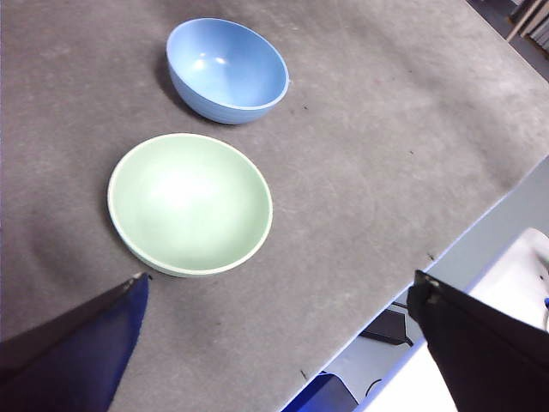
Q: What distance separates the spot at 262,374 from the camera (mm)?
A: It's 332 mm away.
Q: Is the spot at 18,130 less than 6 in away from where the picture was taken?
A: No.
